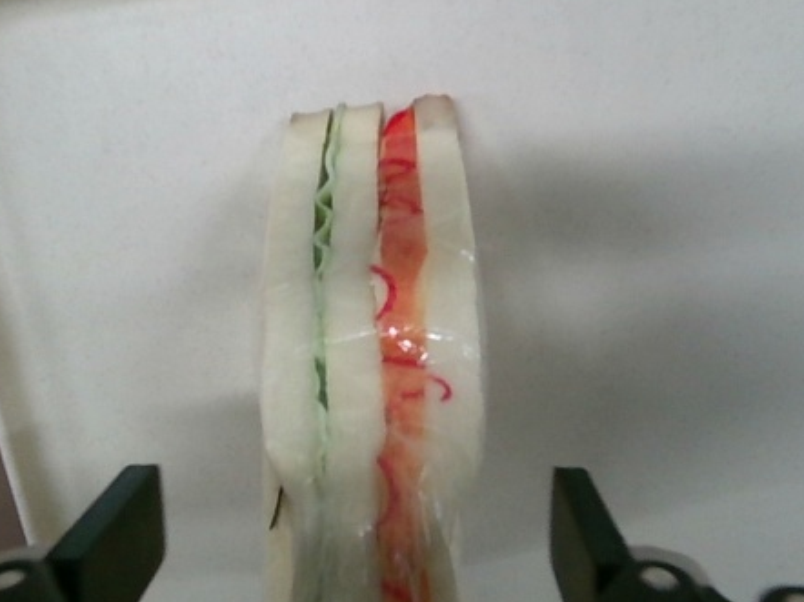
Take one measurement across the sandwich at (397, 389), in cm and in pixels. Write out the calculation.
Real span: about 4.6 cm
Endpoints: (261, 387), (483, 391)
Apparent span = sqrt((483 - 261)^2 + (391 - 387)^2) = 222 px
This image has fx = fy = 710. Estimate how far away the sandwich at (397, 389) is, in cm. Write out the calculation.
Depth = focal length * real span / apparent span = 710 * 4.6 / 222 = 14.7 cm
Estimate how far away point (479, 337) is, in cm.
15.1
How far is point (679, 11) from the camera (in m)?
0.199
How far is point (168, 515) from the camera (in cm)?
22.9
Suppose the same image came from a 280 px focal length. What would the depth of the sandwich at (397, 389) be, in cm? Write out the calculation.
Depth = focal length * real span / apparent span = 280 * 4.6 / 222 = 5.8 cm
